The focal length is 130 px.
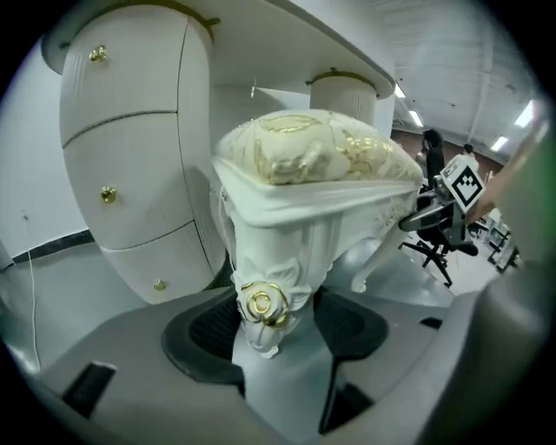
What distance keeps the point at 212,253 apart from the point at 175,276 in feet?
0.409

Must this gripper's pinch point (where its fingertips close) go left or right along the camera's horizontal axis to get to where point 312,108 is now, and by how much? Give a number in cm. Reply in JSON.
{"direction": "right", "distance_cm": 14.0}

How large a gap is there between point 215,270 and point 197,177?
28.8cm

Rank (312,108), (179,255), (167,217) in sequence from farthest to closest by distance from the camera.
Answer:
(312,108) > (179,255) > (167,217)

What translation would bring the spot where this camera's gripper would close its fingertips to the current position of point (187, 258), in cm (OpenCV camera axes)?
(-22.5, 3.9, 16.8)

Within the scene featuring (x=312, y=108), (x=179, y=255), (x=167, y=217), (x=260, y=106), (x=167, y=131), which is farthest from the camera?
(x=260, y=106)

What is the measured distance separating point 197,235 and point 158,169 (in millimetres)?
177

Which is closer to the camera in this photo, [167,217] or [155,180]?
[155,180]

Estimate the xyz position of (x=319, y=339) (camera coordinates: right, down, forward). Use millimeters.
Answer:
(113, 316, 270)

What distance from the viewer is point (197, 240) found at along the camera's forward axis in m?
0.301

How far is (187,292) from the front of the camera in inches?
11.80

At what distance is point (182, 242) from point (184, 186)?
4.88 inches

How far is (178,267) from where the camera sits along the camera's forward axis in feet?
0.858

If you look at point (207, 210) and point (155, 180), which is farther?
point (207, 210)

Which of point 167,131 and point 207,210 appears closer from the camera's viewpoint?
point 167,131

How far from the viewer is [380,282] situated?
1.423 feet

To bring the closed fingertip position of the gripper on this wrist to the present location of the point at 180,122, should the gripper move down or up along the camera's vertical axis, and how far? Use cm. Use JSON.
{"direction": "up", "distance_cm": 23.5}

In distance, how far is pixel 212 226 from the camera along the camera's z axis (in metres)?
0.350

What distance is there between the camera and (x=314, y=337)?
27.6 centimetres

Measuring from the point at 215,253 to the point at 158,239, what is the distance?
0.625 ft

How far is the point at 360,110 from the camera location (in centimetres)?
34.4

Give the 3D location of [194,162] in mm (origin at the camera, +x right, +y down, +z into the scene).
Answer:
(-179, -126, 246)

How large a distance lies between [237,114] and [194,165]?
20.77 inches

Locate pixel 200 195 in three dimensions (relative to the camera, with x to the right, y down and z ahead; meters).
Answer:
(-0.181, -0.061, 0.285)

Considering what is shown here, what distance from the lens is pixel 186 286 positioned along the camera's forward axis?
29.3 cm

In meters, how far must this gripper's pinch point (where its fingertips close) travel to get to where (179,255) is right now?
0.275

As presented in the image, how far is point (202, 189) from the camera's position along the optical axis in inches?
11.43
